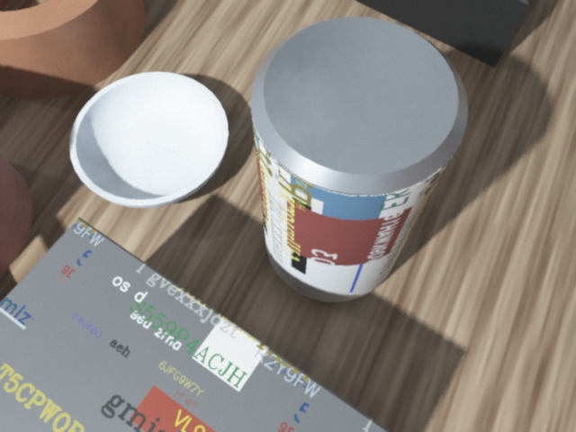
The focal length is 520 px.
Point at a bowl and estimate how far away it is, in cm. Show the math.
Position in the image: (149, 139)
Endpoints: (70, 139), (227, 139)
Apparent size = 227 - 70 = 157 px
True size: about 8.0 cm
Distance from the camera = focal length * true size / apparent size = 520 * 8.0 / 157 = 26.5 cm
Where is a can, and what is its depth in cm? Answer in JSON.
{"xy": [350, 148], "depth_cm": 14.7}
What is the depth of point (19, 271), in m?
0.26
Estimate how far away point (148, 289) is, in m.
0.18
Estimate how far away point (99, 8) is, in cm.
27.5
